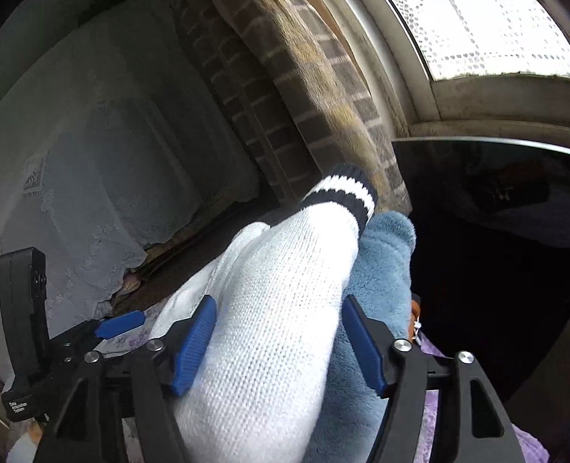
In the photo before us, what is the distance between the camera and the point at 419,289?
0.317 meters

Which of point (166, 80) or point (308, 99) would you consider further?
point (166, 80)

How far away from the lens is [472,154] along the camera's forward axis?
0.815 feet

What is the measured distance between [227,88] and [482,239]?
49.6 centimetres

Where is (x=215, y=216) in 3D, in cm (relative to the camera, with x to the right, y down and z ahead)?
(-21.5, -4.6, 70.6)

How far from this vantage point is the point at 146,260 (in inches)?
24.76

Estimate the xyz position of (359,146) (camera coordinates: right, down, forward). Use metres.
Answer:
(0.083, -0.095, 0.241)

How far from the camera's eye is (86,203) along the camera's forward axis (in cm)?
53.1

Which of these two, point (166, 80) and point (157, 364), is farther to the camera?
point (166, 80)

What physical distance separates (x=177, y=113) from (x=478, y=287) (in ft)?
2.885

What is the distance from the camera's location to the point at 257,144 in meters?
0.364

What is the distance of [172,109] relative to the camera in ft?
2.010

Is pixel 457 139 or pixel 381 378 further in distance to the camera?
pixel 457 139

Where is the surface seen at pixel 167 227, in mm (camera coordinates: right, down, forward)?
(-358, -13, 648)

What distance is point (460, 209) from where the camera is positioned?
1.031ft

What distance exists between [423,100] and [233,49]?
0.358m

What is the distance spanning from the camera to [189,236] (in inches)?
26.76

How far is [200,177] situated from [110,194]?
296 millimetres

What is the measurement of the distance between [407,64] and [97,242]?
0.942 meters

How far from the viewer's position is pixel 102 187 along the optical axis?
53.8 centimetres

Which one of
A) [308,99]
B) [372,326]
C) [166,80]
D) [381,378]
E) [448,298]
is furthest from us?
[166,80]

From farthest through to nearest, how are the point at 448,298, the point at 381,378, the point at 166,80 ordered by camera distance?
1. the point at 166,80
2. the point at 448,298
3. the point at 381,378

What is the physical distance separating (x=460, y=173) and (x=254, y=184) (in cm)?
56.6
